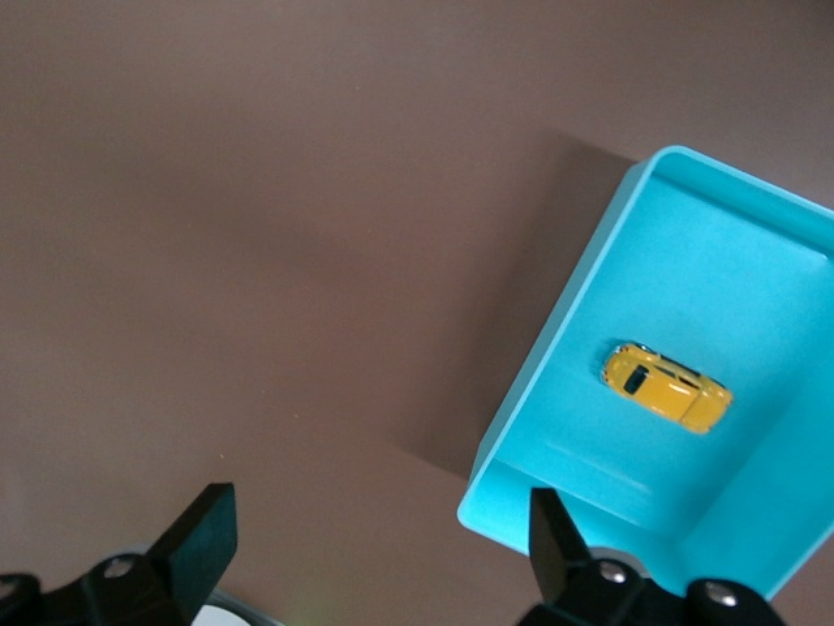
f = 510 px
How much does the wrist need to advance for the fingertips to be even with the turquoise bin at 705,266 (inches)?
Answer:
Approximately 10.1 in.
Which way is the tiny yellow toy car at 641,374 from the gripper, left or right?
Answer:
Right.
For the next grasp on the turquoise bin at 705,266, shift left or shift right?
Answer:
Right.
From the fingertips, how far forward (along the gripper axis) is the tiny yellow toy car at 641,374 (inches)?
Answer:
Approximately 9.7 in.
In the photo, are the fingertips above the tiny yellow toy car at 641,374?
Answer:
No.
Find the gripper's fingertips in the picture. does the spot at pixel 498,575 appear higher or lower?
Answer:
Lower.
